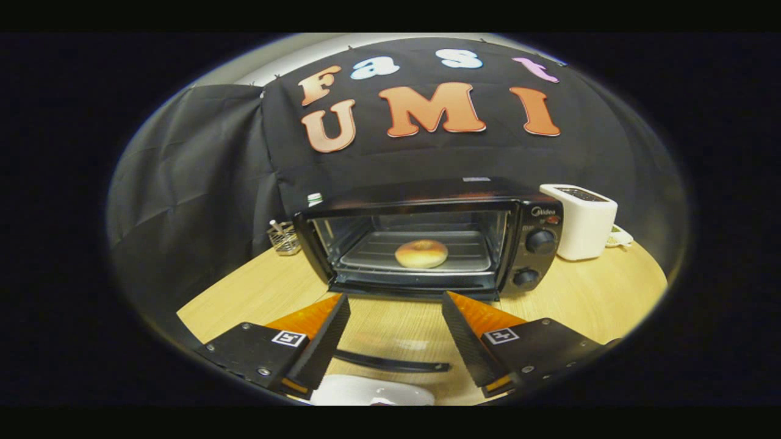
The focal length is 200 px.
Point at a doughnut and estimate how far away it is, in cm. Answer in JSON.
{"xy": [421, 253], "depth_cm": 31.7}
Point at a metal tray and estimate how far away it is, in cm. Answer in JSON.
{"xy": [373, 253], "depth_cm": 37.3}
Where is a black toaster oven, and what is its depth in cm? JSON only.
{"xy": [500, 235], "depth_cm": 24.5}
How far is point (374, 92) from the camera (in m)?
0.654
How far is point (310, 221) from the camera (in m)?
0.290
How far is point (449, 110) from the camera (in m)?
0.626
